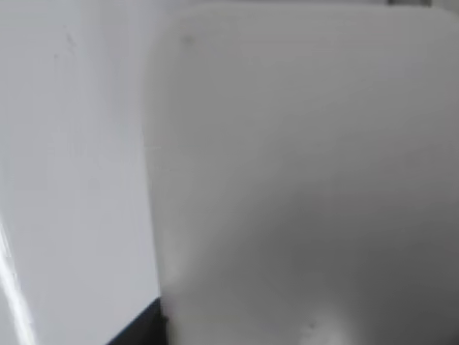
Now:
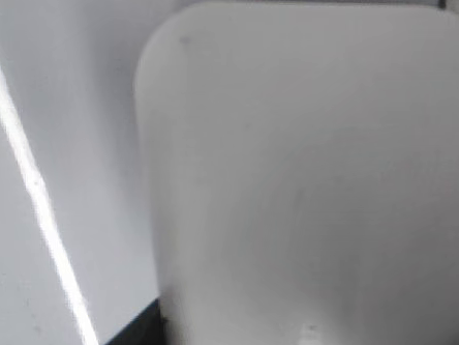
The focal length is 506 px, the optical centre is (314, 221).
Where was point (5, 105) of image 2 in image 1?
out of view
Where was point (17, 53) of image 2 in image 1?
out of view
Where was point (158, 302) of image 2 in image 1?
on the gripper
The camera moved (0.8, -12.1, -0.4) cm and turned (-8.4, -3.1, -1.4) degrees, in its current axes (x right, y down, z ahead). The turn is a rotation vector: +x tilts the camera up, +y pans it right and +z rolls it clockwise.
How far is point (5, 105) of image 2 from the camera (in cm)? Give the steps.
In image 1: out of view, so can't triangulate
Depth ≈ 12.5 cm
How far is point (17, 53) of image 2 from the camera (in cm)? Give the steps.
In image 1: out of view, so can't triangulate
Depth ≈ 11.8 cm
